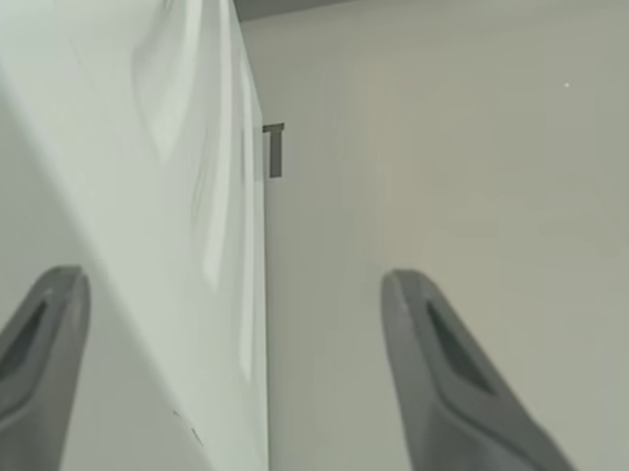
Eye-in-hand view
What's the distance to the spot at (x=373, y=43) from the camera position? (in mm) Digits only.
799

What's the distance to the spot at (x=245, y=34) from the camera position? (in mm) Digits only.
856

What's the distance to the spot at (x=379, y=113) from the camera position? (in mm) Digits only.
720

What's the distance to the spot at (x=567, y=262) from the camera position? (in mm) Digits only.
569

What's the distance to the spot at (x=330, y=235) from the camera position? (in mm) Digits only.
621

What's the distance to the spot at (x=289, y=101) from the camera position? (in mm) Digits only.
752

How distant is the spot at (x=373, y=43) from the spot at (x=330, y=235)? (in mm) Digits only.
272

